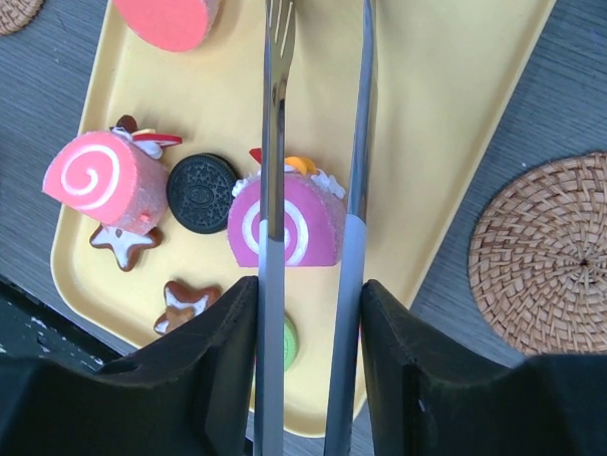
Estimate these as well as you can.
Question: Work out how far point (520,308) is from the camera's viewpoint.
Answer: 0.215m

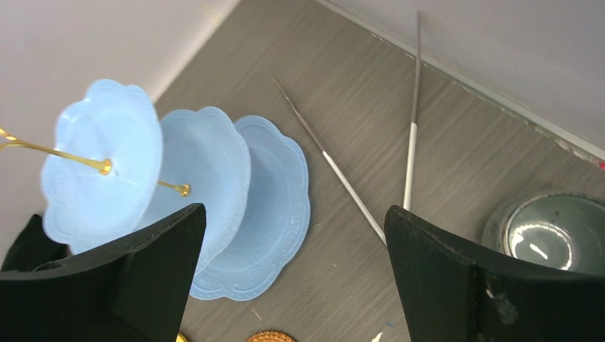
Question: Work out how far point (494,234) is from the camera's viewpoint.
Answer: 0.248m

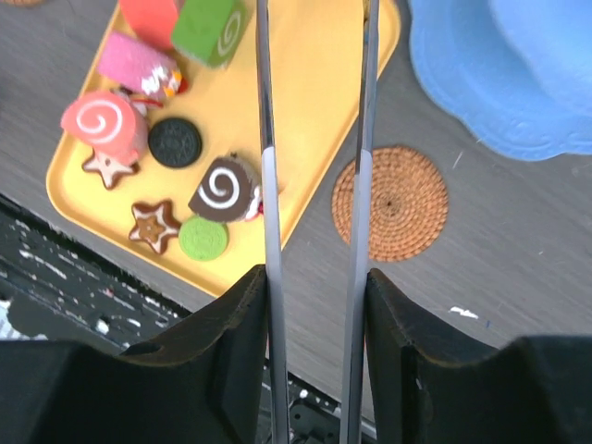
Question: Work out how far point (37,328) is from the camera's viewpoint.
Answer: 0.419m

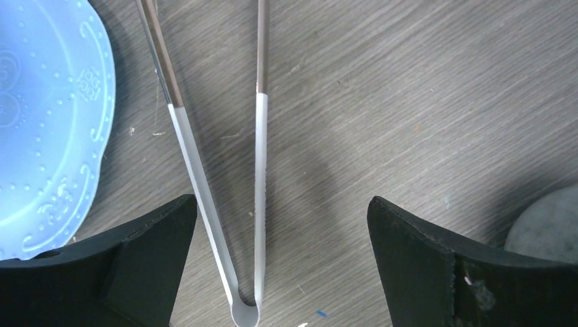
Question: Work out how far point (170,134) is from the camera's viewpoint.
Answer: 0.194m

